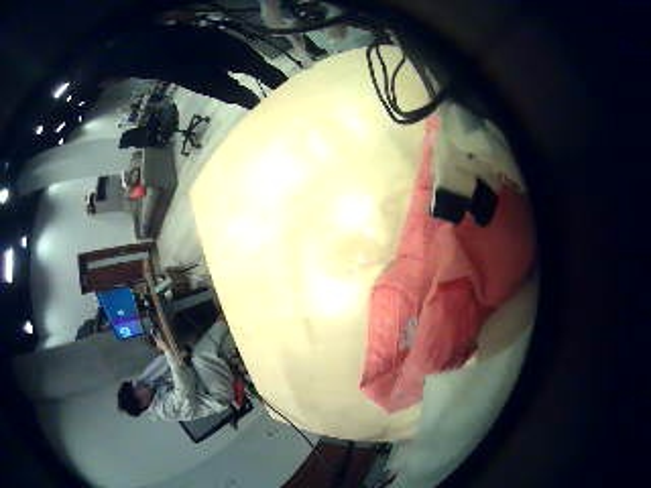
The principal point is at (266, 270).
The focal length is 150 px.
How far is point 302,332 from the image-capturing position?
0.794 ft

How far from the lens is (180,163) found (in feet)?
6.684

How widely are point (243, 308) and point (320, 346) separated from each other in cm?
18.0

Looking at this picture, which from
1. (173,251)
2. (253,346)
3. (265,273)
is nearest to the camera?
(265,273)

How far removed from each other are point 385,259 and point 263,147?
0.830ft

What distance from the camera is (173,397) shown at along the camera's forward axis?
0.677 m

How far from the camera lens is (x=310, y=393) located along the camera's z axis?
255 mm

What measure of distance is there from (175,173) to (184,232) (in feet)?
3.744

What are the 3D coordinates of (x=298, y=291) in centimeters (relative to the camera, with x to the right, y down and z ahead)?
(4.9, 3.3, 23.3)

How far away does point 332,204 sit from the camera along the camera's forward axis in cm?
17.3

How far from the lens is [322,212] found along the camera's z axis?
18.4cm

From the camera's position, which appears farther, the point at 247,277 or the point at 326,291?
the point at 247,277

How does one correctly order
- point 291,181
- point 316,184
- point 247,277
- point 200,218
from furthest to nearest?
1. point 200,218
2. point 247,277
3. point 291,181
4. point 316,184

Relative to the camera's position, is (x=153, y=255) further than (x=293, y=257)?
Yes

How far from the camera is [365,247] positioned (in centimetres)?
16.0

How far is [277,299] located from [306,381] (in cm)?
18.0

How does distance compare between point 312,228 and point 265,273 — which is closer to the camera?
point 312,228

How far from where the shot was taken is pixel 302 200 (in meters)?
0.198

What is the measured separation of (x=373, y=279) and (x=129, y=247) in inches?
184.61

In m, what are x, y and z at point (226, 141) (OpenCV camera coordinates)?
(-0.087, -0.288, 0.267)

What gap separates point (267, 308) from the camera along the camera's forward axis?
28.3 cm

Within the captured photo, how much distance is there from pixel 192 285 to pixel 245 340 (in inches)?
87.89

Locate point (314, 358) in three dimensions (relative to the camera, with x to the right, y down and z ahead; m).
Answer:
(0.083, 0.154, 0.235)
